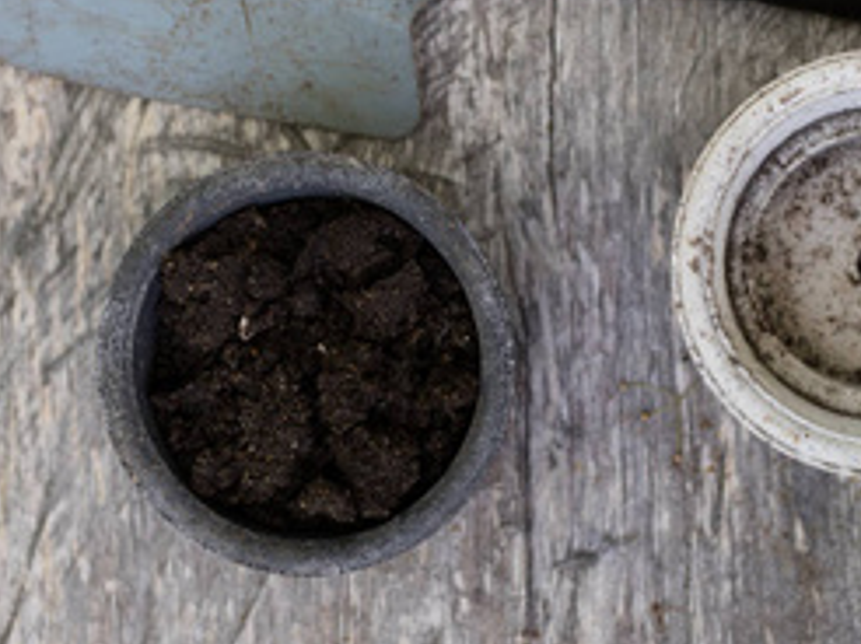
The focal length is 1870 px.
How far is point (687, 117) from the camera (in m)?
0.425
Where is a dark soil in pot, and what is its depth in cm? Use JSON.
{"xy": [313, 365], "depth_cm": 39.1}
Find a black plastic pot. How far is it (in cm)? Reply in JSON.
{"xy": [145, 330], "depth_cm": 39.3}
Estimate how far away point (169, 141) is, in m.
0.429
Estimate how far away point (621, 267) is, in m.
0.424
